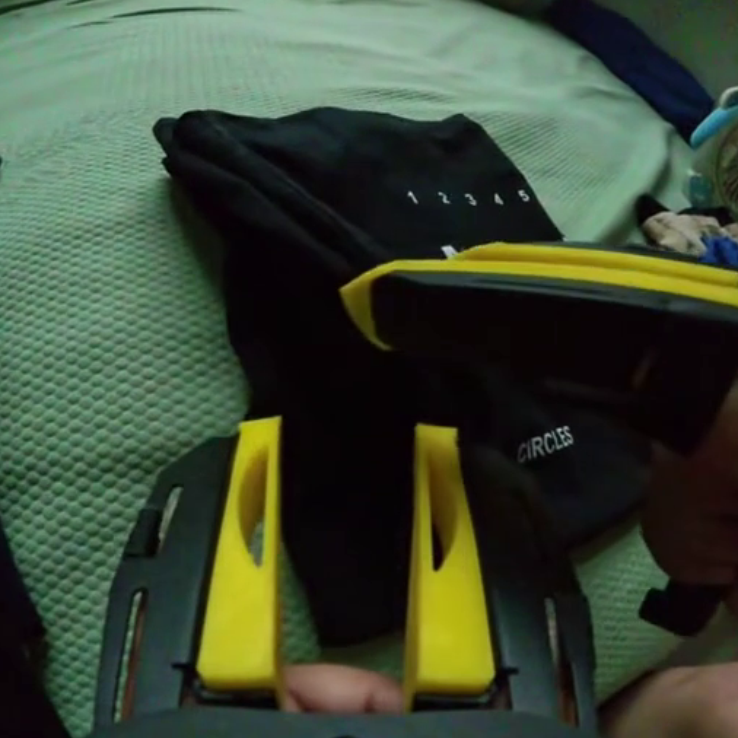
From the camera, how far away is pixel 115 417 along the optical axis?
5.99 inches

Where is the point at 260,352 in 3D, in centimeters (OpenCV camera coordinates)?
(-4.8, -0.8, 17.9)

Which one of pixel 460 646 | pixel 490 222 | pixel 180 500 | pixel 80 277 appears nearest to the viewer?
pixel 460 646

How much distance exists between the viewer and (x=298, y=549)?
15.1 centimetres

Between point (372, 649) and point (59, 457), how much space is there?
15.7 centimetres

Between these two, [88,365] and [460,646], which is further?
[88,365]

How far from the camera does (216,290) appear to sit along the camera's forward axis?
0.633ft

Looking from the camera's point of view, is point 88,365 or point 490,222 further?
point 490,222

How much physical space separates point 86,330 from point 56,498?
77 millimetres

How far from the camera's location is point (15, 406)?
140 millimetres

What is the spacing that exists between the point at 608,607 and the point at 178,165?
0.33m

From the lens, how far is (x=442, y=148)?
0.28m

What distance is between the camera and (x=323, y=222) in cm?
17.9

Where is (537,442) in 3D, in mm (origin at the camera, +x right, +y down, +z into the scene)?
(88, 36, 201)

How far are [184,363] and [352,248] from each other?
89mm

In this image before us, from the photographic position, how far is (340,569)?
152 mm

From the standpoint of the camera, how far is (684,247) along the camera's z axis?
31.6cm

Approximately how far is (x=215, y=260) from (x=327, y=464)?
4.72 inches

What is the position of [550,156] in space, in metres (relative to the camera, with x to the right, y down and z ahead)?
(0.186, -0.226, 0.381)

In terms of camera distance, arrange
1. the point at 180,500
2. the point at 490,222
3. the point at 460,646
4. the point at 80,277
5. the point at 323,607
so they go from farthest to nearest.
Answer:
the point at 490,222, the point at 80,277, the point at 323,607, the point at 180,500, the point at 460,646

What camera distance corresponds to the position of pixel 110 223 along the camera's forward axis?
0.19 metres

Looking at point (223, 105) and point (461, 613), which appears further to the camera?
point (223, 105)
